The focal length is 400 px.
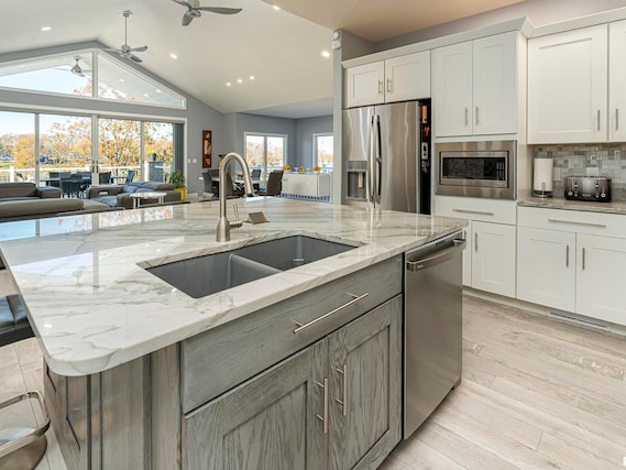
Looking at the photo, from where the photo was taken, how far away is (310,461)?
1.14 metres

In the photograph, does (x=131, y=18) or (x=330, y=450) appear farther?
(x=131, y=18)

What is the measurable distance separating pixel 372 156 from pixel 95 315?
3.31 metres

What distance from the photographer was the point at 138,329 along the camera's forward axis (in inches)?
29.2

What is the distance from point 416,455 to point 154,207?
2078mm

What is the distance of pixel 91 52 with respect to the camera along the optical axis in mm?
8849

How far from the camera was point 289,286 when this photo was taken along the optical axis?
3.30 ft

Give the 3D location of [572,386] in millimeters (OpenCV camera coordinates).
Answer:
(1393, 815, 2137)

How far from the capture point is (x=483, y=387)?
6.96 feet

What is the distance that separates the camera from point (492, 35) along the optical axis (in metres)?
3.14

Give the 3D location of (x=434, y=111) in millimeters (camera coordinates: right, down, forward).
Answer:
(1084, -1103, 3559)

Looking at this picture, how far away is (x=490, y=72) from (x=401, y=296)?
2.51 metres

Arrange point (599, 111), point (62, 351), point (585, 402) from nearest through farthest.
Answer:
point (62, 351) → point (585, 402) → point (599, 111)

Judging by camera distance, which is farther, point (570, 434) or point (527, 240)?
point (527, 240)

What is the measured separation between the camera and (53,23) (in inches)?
262

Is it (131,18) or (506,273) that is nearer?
(506,273)

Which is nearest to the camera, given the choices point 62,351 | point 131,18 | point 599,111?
point 62,351

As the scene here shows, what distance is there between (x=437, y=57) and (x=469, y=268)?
6.09 ft

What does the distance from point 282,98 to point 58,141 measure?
5032 millimetres

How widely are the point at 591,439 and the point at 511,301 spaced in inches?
66.0

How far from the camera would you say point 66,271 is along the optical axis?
112cm

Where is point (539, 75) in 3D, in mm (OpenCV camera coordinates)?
(1795, -1264, 3153)

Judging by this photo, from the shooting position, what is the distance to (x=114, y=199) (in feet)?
22.9
